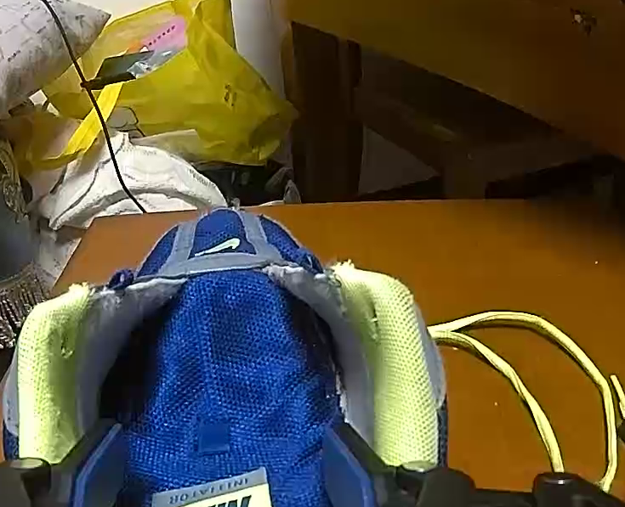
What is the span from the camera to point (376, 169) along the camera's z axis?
122.4cm

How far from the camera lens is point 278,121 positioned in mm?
890

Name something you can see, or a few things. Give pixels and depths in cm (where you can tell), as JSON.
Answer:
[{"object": "round wooden table", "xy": [523, 261], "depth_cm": 38.5}, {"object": "lace", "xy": [559, 334]}, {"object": "yellow bag", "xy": [191, 74], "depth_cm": 74.9}]

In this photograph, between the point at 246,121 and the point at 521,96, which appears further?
the point at 246,121

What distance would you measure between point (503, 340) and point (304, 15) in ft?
1.987

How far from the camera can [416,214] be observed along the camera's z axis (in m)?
0.440

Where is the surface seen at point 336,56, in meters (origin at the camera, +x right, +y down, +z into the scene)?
(0.041, -0.298, 0.930)

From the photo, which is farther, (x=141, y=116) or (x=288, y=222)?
(x=141, y=116)

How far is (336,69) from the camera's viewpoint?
948 millimetres

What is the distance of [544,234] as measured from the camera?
41.1 centimetres

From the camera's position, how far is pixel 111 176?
710 millimetres

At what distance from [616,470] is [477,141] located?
59.7 centimetres

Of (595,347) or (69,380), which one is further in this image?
(595,347)

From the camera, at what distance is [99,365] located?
16.1 centimetres

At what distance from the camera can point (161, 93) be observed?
0.752m

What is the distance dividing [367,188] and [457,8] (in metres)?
0.779

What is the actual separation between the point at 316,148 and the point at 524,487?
0.809 meters

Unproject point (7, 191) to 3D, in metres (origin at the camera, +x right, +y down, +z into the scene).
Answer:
(-0.323, -0.070, 0.618)
